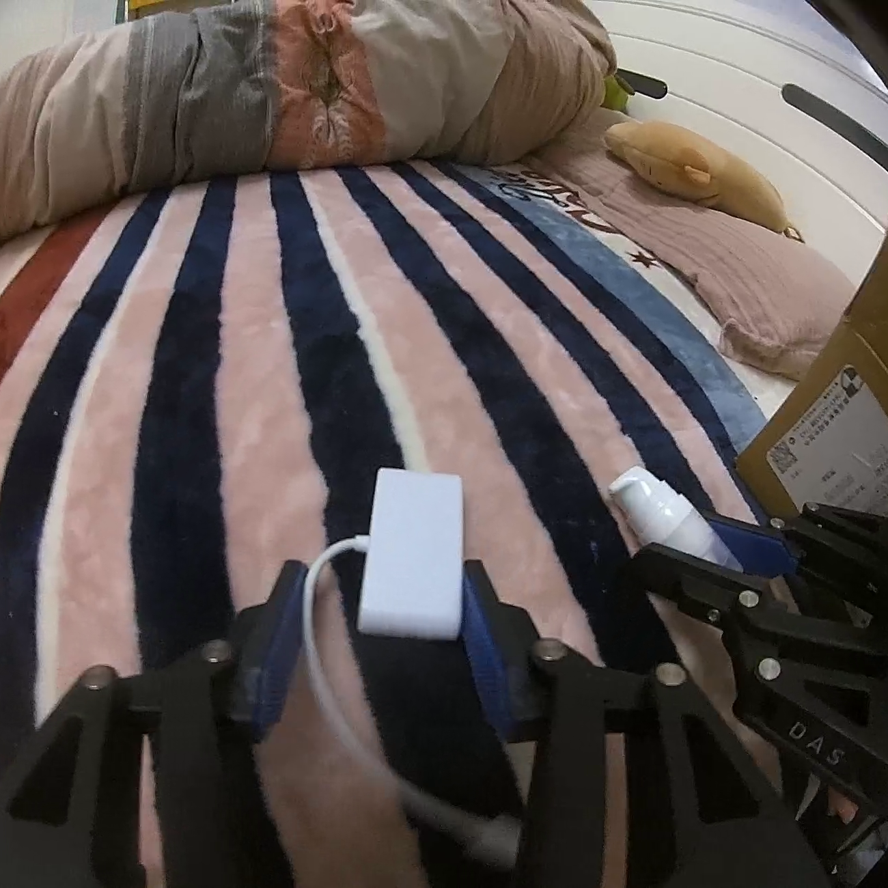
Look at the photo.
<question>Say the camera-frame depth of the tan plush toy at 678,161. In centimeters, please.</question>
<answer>26.5 cm</answer>
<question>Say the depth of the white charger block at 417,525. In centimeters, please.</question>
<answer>12.5 cm</answer>
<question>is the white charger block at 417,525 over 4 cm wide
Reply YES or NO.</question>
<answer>NO</answer>
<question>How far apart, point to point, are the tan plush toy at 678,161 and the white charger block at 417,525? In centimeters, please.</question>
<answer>46.6 cm</answer>
